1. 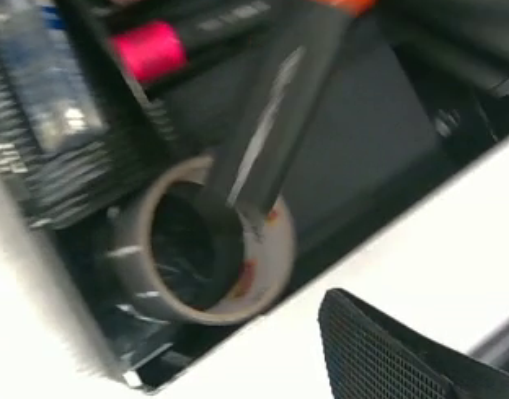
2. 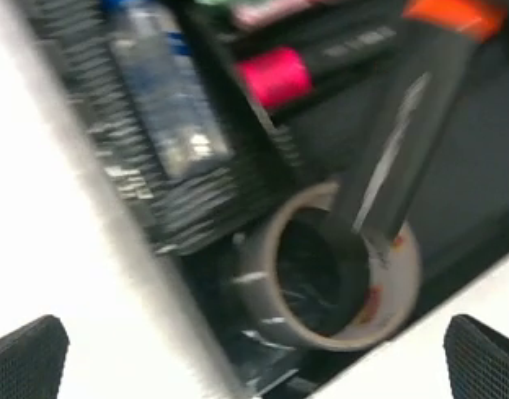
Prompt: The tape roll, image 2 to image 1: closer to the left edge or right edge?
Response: left edge

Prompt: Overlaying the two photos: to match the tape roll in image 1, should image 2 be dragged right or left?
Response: left

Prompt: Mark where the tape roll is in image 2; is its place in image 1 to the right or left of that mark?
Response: left

